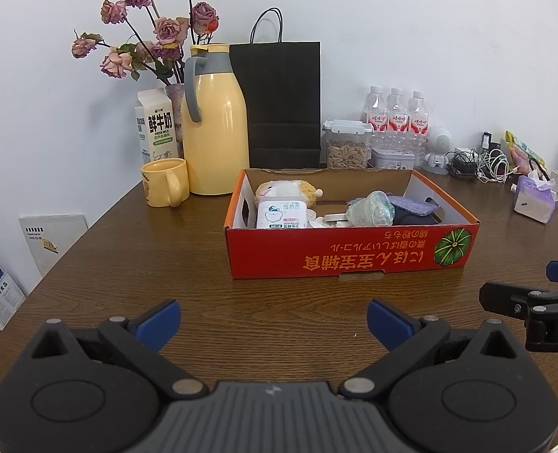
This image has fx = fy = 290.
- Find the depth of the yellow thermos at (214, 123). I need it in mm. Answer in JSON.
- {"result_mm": 527}
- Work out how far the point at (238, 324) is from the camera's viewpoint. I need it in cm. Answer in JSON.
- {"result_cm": 28.6}
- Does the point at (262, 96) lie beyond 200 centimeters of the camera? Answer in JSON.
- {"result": false}
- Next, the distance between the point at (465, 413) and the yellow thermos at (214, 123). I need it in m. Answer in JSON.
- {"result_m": 0.563}
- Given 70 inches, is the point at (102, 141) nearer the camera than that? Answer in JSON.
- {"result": true}
